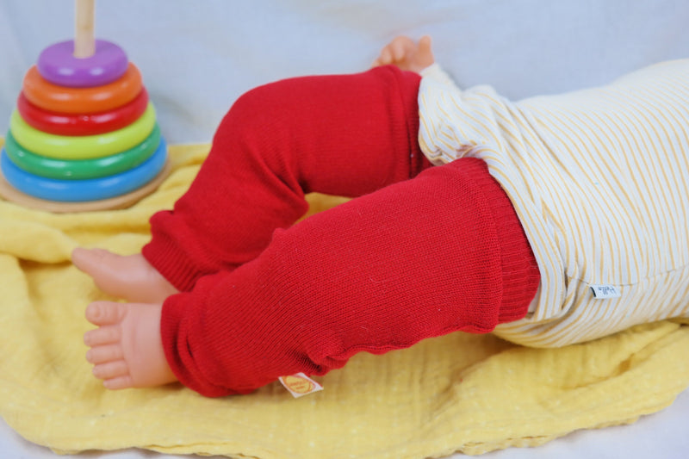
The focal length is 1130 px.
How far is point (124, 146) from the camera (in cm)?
85.0
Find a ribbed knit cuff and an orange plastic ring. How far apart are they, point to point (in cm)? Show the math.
Ribbed knit cuff: at (509, 245), depth ~ 64.6 cm
Orange plastic ring: at (82, 95), depth ~ 82.6 cm
Offset across the image ~ 30.5 cm
Depth offset = 82.6 - 64.6 = 18.0 cm
Distance = sqrt(offset across the image**2 + depth offset**2) = sqrt(30.5**2 + 18.0**2) = 35.4 cm
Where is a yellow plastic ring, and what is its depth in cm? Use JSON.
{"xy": [82, 141], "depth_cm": 83.2}
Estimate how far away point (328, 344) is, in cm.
63.5
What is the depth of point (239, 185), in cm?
72.3
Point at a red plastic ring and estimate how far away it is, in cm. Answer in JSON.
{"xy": [82, 120], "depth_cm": 83.1}
